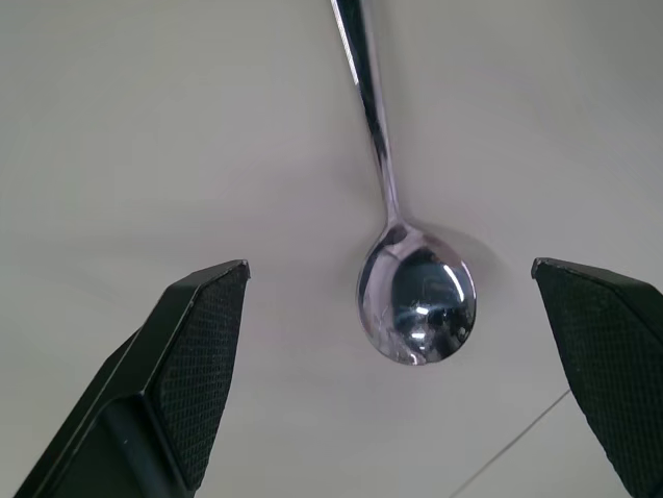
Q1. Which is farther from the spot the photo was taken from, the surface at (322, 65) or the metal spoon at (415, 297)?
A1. metal spoon at (415, 297)

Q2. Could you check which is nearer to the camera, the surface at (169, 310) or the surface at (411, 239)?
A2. surface at (169, 310)

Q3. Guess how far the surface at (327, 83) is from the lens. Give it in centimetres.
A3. 12

